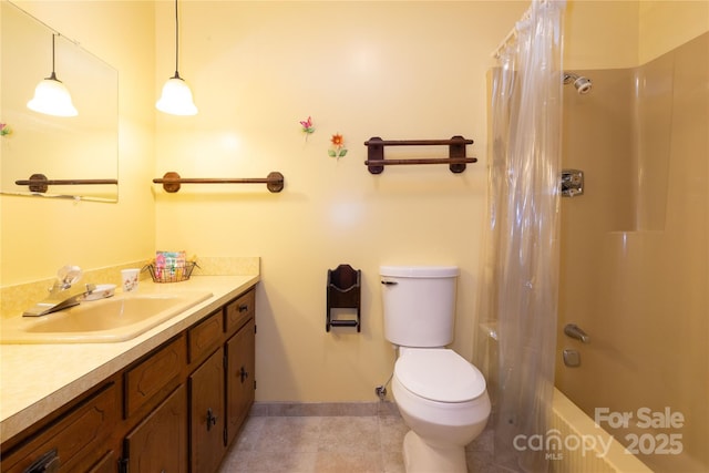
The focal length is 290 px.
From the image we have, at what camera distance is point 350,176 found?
1652 mm

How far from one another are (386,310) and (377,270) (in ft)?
0.76

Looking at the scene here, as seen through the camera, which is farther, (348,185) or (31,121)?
(348,185)

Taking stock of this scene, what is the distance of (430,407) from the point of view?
1.04m

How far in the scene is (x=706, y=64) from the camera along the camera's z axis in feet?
4.10

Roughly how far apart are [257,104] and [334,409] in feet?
5.99

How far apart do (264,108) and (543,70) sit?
139 centimetres

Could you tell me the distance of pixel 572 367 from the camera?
148cm

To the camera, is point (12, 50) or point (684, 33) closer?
point (12, 50)

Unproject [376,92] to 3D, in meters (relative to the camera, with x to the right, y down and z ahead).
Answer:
(0.12, -0.83, 1.65)

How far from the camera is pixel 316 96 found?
1.65 meters

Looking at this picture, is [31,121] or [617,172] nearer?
[31,121]

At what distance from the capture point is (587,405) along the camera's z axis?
1477 millimetres

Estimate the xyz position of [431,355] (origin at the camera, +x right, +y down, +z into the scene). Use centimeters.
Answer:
(36, 56, 135)

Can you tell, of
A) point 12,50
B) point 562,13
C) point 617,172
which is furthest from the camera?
point 617,172

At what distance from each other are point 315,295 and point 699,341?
5.79 feet

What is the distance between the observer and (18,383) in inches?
21.5

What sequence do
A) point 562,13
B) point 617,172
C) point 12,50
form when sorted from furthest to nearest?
point 617,172 > point 562,13 > point 12,50

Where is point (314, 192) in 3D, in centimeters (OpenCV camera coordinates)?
(-23, -26, 165)

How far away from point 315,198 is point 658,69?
1888mm

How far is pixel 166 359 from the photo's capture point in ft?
2.83

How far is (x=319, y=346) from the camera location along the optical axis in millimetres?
1681

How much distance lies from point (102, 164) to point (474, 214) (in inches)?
74.5
